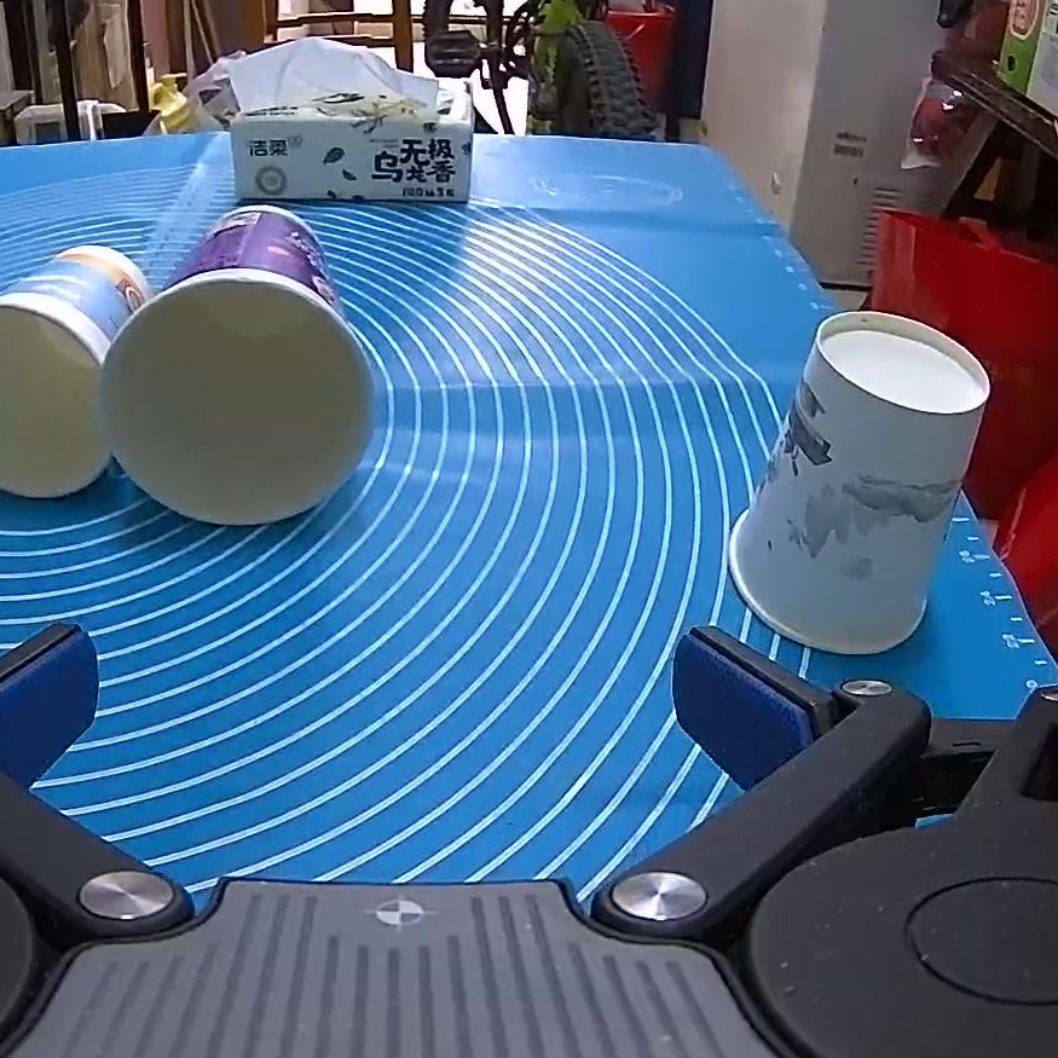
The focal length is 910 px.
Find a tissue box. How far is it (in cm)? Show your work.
Position in the image: (371, 146)
Endpoints: (232, 143), (472, 143)
Span in pixels = 472 - 232 = 240 px
Physical span ≈ 13.1 cm
Depth = focal length * physical span / span in pixels = 910 * 13.1 / 240 = 49.7 cm
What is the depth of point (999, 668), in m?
0.219
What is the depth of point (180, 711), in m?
0.219
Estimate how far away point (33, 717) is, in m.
0.108
